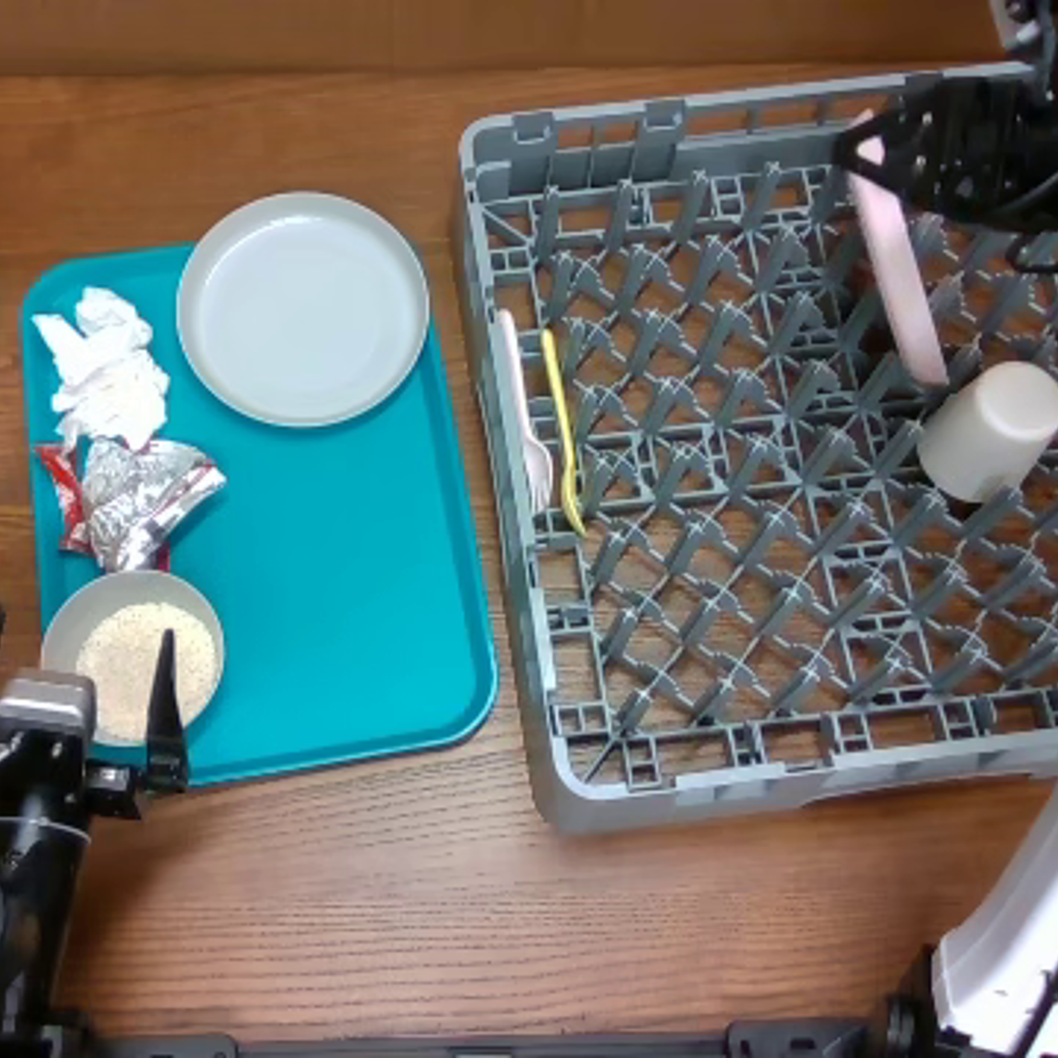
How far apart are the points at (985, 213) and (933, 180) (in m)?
0.031
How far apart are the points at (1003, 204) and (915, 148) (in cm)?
11.5
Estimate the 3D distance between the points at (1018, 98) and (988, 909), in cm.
40.2
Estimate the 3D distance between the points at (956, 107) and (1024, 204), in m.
0.065
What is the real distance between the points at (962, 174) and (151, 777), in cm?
52.9
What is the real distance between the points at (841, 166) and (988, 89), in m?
0.088
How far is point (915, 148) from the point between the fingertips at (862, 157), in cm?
3.7
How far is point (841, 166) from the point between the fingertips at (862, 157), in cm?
3.9
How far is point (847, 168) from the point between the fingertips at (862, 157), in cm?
4.1
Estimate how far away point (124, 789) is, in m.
0.686
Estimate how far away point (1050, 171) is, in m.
0.672
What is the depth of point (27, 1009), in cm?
66.4
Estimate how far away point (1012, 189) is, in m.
0.681
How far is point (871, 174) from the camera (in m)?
0.721
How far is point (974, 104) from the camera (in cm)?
67.6
